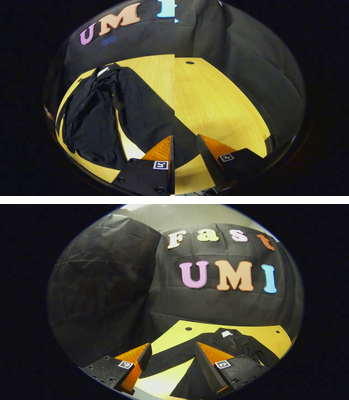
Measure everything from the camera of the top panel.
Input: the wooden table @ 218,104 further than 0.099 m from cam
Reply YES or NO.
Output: YES.
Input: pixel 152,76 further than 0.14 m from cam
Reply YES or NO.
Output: YES.
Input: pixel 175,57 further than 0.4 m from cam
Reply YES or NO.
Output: YES.
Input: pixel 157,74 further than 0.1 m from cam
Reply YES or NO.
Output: YES.
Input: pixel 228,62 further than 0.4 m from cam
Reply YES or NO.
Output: YES.
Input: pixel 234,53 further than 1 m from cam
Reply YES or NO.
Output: NO.
